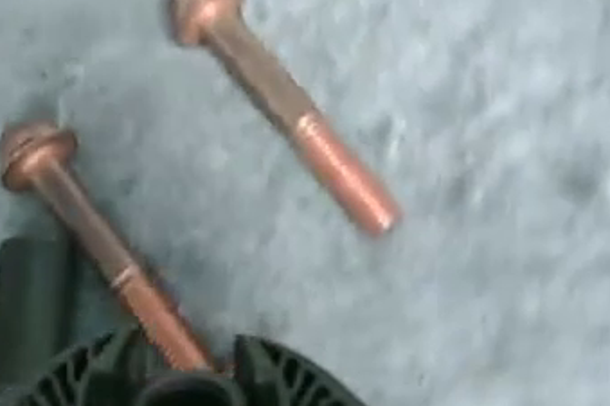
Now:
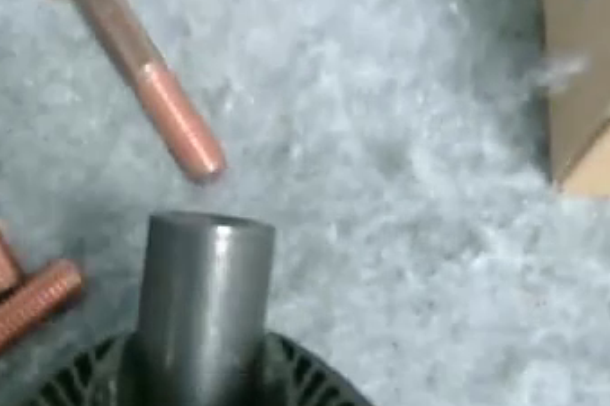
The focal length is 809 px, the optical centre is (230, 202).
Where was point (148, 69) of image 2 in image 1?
[303, 123]
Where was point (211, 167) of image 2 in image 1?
[386, 223]
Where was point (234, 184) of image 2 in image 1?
[412, 236]
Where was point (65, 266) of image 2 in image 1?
hidden
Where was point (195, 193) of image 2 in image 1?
[371, 252]
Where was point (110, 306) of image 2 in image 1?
hidden
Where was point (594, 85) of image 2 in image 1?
out of view
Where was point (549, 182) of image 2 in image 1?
out of view
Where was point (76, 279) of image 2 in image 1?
hidden
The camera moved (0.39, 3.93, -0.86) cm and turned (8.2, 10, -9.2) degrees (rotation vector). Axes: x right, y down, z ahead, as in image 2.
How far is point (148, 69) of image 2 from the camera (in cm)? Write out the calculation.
Match in image 1: (303, 123)
Lens distortion: small
Without the rotation = (303, 123) rotated by (-8.2, -10, 9.2) degrees = (164, 240)
Disparity in y = 240 - 69 = 171 px
Pixels from centre = 240 - 202 = 38 px
Depth = (focal length * move down - pixels from centre * move ahead) / disparity = (809 * 3.93 - 38 * (-0.86)) / 171 = (3179.37 - (-32.68)) / 171 = 3212.05 / 171 = 18.8 cm
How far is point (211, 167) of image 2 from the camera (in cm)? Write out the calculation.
Match in image 1: (386, 223)
Lens distortion: small
Without the rotation = (386, 223) rotated by (-8.2, -10, 9.2) degrees = (230, 352)
Disparity in y = 352 - 167 = 185 px
Pixels from centre = 352 - 202 = 150 px
Depth = (focal length * move down - pixels from centre * move ahead) / disparity = (809 * 3.93 - 150 * (-0.86)) / 185 = (3179.37 - (-129)) / 185 = 3308.37 / 185 = 17.9 cm
